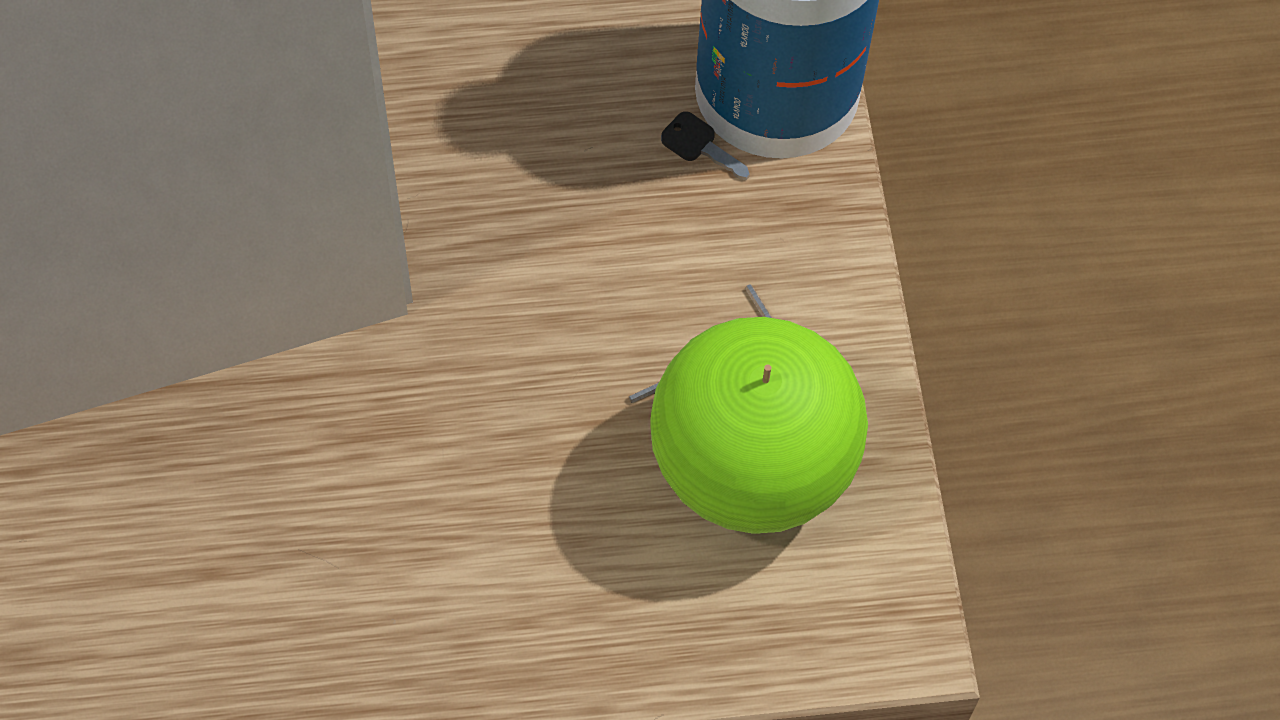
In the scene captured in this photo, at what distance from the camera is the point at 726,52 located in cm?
89.7

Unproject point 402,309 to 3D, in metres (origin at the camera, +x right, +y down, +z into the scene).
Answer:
(-0.095, -0.020, 0.905)

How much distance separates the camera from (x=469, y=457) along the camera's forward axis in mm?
882

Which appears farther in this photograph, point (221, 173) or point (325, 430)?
point (325, 430)

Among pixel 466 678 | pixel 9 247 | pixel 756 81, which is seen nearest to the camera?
pixel 9 247

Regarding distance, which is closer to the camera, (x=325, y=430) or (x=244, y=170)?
(x=244, y=170)

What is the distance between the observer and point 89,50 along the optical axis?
696 millimetres

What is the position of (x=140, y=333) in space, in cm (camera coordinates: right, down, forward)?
(-18.7, -1.0, 85.2)

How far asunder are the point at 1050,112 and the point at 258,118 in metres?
1.185

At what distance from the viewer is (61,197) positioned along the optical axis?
0.758 m

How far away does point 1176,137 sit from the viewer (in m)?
1.834

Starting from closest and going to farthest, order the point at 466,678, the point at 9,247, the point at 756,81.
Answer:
the point at 9,247, the point at 466,678, the point at 756,81

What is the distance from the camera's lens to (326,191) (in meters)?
0.811

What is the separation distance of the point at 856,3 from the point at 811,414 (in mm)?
163

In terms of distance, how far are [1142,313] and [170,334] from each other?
3.493 feet

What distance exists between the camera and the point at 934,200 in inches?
70.97

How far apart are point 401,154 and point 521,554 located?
186mm

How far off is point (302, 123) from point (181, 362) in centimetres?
15.2

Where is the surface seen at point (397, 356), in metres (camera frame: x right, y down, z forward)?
(-0.096, -0.001, 0.901)

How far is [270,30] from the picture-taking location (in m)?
0.718

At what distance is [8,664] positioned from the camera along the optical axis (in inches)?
33.07

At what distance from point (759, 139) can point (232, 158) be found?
250 millimetres

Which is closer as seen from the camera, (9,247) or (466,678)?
(9,247)
